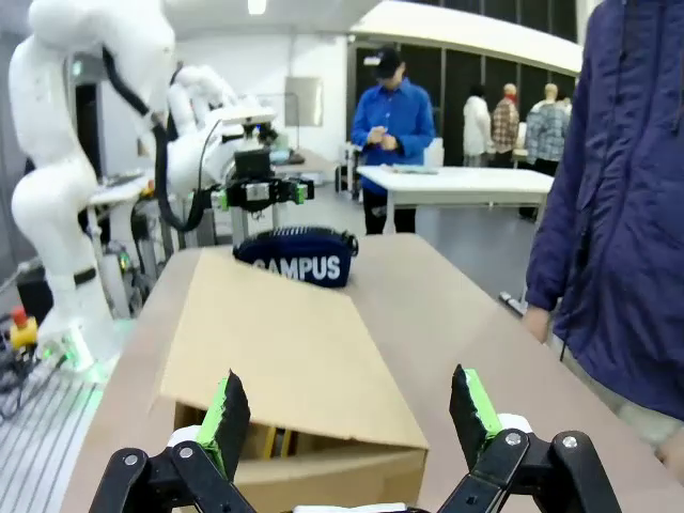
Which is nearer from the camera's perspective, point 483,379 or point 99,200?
point 483,379

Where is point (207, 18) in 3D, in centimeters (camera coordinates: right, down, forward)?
(-173.8, -319.9, 409.0)

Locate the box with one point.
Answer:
(299, 428)

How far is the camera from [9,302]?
2.282 meters

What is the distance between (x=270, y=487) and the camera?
0.745ft

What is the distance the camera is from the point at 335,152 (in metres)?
6.006

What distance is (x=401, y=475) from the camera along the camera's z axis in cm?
25.0

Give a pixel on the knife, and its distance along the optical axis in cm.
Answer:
(281,442), 35.2 cm

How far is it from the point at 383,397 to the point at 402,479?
6.9 centimetres

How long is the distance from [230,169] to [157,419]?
15.53 inches

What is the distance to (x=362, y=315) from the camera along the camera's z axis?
599 millimetres

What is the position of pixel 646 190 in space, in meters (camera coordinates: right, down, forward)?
(0.360, -0.090, 0.356)

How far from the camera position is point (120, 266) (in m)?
2.083

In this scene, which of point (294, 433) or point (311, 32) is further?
point (311, 32)

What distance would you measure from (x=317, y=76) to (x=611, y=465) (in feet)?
20.196

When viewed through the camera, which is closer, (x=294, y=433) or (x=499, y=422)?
(x=499, y=422)

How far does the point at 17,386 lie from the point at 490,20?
7.463 m

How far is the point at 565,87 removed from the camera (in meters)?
6.205

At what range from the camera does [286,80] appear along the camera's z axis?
17.886 ft
